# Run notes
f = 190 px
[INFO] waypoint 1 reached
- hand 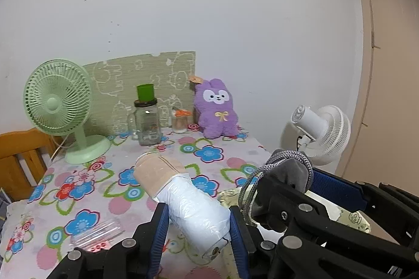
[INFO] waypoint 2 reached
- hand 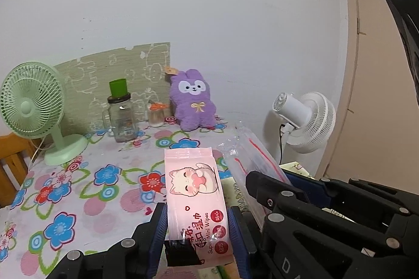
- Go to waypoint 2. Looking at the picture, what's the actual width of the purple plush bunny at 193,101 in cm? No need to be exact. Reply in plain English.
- Looks like 13 cm.
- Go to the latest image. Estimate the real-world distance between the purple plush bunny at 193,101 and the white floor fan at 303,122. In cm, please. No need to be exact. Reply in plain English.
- Close to 47 cm.
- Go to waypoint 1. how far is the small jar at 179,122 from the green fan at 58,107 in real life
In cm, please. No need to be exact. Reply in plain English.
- 39 cm
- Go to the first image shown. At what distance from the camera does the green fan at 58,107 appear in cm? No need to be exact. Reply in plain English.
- The green fan at 58,107 sits about 36 cm away.
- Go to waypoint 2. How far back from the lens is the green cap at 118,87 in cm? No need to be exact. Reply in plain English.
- The green cap at 118,87 sits about 46 cm away.
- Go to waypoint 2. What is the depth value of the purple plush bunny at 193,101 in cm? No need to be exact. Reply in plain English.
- It's roughly 56 cm from the lens.
